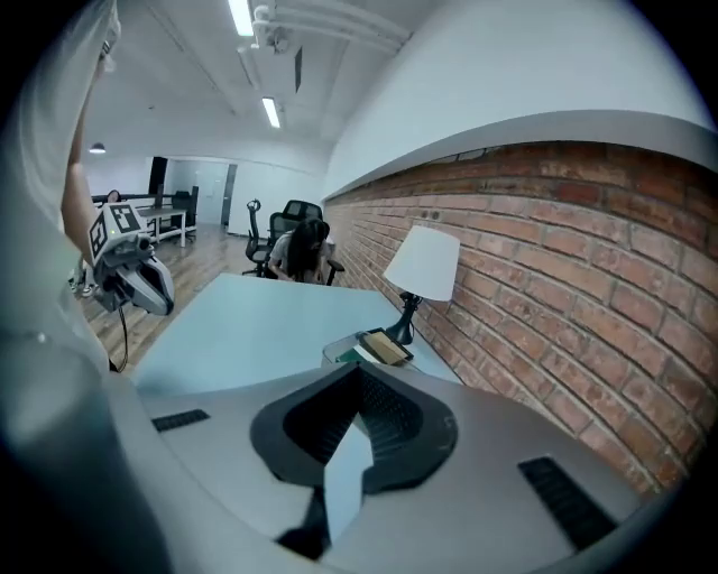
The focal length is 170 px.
| depth at the point at (278, 251) (m) | 1.142 |
| the point at (228, 219) distance from lens (m) | 3.964 |
| sensor-to-point at (388, 182) distance (m) | 1.022 |
| Euclidean the point at (228, 219)–the point at (493, 209) (m) | 5.685 |
